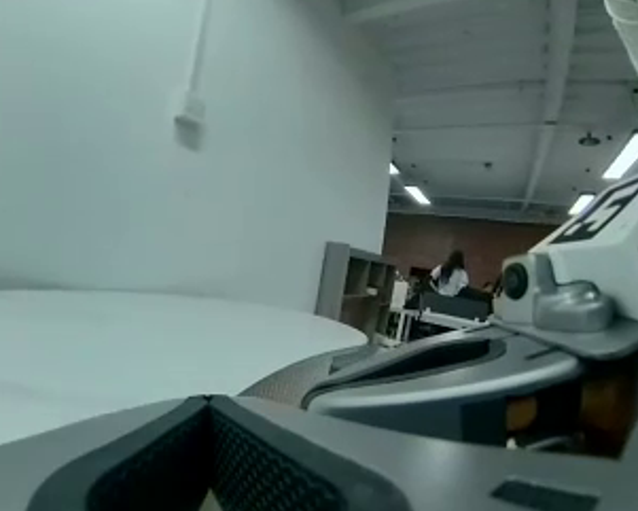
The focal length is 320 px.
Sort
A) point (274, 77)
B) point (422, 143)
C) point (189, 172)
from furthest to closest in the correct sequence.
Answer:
1. point (422, 143)
2. point (274, 77)
3. point (189, 172)

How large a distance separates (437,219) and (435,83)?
373.1cm

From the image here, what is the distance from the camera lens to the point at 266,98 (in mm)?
1190

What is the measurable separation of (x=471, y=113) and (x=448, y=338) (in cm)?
359.1

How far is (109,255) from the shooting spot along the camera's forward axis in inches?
28.12

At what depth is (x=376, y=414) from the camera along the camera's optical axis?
11.9 cm

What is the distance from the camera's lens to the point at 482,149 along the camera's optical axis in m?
3.926

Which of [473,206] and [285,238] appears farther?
[473,206]

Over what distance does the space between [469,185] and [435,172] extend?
73.9cm

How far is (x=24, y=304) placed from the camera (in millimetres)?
441

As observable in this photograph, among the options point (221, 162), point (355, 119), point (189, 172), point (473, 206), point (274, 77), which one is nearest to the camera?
point (189, 172)

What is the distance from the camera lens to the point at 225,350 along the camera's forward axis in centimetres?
55.3

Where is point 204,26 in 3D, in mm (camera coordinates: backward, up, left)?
(-879, 776, 328)

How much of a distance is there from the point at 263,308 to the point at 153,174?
550mm

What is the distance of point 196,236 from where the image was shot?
3.189 ft

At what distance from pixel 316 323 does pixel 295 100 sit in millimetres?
975

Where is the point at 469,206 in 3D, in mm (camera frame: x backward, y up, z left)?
(-5941, 841, -2741)

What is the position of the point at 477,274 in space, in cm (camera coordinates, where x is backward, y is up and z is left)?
(-591.3, -34.2, -285.8)

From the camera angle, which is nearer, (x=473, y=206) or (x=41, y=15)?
(x=41, y=15)

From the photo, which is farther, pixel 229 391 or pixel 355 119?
pixel 355 119

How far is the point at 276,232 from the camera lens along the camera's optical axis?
1354 mm

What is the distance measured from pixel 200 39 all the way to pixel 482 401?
115.2 cm

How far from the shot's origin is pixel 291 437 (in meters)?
0.079
